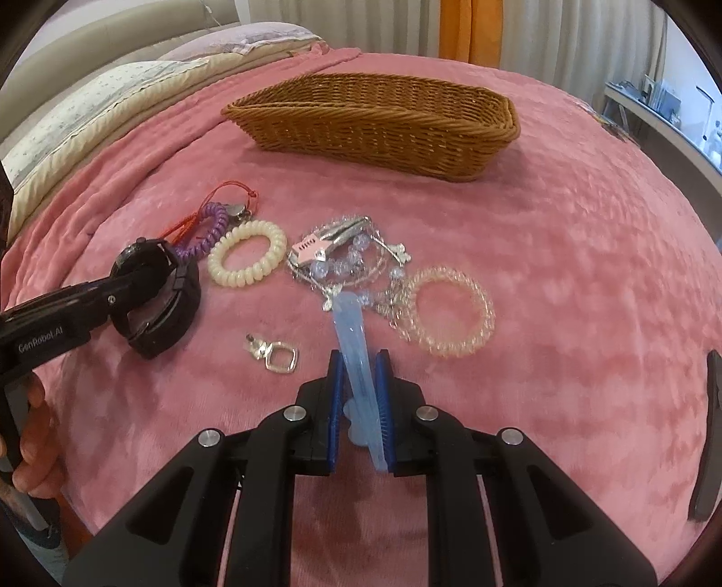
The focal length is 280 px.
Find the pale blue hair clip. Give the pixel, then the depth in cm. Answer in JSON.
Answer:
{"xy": [357, 357], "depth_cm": 11.3}

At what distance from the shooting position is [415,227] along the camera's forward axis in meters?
0.176

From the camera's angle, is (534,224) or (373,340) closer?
(373,340)

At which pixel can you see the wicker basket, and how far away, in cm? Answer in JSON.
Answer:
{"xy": [375, 122], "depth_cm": 17.8}

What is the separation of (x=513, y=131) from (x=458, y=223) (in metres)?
0.084

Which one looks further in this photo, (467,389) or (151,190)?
(151,190)

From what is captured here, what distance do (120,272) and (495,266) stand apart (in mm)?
228

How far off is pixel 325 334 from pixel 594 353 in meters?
0.152

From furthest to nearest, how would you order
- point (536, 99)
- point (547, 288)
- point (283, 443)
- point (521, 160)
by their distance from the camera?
1. point (536, 99)
2. point (521, 160)
3. point (547, 288)
4. point (283, 443)

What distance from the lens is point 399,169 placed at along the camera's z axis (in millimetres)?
223

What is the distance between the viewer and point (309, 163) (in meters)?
0.238

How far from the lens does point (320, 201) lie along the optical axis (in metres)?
0.199

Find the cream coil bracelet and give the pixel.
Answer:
(247, 260)

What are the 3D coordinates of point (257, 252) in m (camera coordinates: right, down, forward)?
(-0.066, -0.026, 0.169)

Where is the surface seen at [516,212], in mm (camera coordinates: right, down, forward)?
(122, -63, 185)

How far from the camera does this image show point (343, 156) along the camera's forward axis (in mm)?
234

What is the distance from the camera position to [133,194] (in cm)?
24.8

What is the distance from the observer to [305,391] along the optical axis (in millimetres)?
89

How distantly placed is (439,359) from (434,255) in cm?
6.6

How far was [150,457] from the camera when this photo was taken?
0.092 meters
